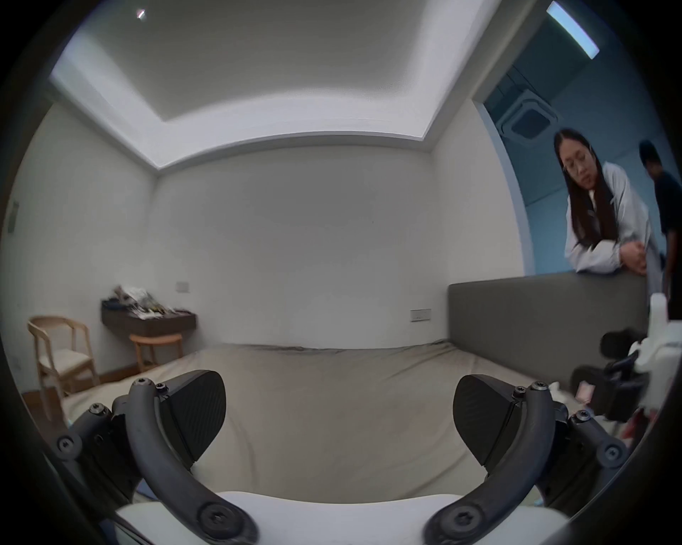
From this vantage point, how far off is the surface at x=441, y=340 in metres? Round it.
1.5 m
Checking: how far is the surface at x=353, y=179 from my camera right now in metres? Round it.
1.7 m
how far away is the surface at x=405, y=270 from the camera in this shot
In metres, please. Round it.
1.6 m
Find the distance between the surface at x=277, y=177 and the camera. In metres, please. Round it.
1.7 m
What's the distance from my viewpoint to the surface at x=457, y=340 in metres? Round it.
1.4 m
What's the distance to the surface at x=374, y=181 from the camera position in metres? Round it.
1.7 m
